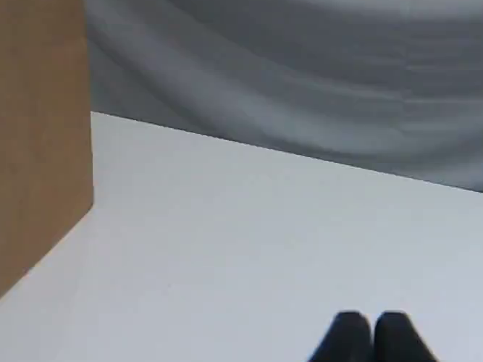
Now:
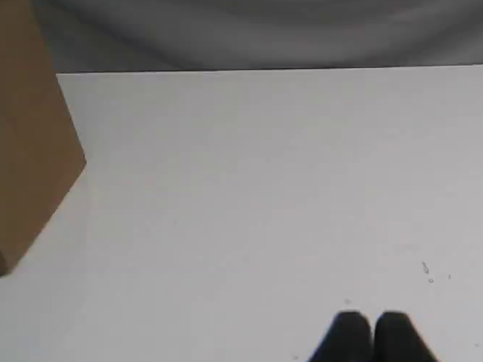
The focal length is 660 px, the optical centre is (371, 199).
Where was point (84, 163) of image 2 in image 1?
[91, 205]
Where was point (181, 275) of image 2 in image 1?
[166, 341]
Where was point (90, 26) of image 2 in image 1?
[116, 68]
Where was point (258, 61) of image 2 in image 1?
[268, 136]
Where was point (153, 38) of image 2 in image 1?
[173, 92]
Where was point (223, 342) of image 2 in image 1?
out of view
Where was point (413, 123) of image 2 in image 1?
[416, 236]
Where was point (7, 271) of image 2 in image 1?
out of view
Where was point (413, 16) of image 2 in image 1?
[423, 128]
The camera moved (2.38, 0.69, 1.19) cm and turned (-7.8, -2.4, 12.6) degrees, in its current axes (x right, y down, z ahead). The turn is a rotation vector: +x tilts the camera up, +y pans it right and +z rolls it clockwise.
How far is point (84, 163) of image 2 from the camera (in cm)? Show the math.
In image 1: (91, 205)
Lens distortion: small
With the camera's turn undone = (91, 205) rotated by (7.8, 2.4, -12.6) degrees = (121, 173)
Parallax in x = 121 − 84 = 37 px
Pixels from centre = 121 − 371 = -250 px
Depth = (focal length × move right − pixels from centre × move ahead) / parallax = (660 × 2.38 − (-250) × 1.19) / 37 = (1570.8 − (-297.5)) / 37 = 1868.3 / 37 = 50.5 cm
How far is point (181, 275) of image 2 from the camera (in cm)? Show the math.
In image 1: (166, 341)
Lens distortion: small
With the camera's turn undone = (166, 341) rotated by (7.8, 2.4, -12.6) degrees = (225, 285)
Parallax in x = 225 − 181 = 44 px
Pixels from centre = 225 − 371 = -146 px
Depth = (focal length × move right − pixels from centre × move ahead) / parallax = (660 × 2.38 − (-146) × 1.19) / 44 = (1570.8 − (-173.74)) / 44 = 1744.54 / 44 = 39.6 cm
